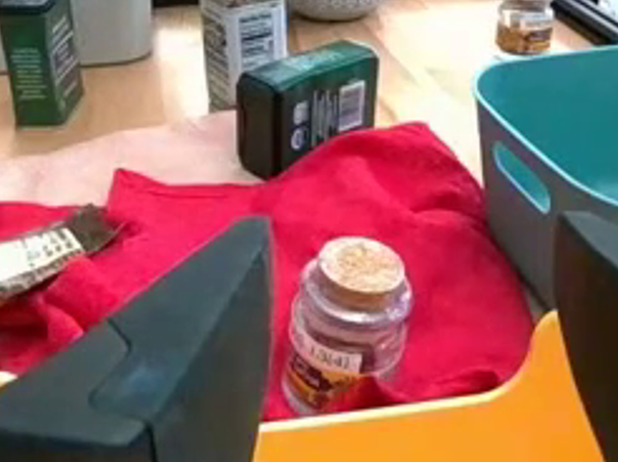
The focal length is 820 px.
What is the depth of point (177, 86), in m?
0.571
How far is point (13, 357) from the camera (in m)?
0.293
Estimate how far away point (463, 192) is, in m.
0.410
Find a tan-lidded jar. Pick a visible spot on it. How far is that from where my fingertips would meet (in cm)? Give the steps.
Where the fingertips would meet: pixel (408, 260), depth ≈ 10.9 cm
Tan-lidded jar: pixel (355, 300), depth ≈ 27.4 cm
Ahead = object depth − fingertip depth = 27.4 − 10.9 = 16.5 cm
Right of the fingertips ≈ -0.2 cm
Down from the fingertips ≈ 4.1 cm
Straight-line distance = √(ahead² + right² + down²) = √(16.5² + (-0.2)² + 4.1²) = 17.0 cm
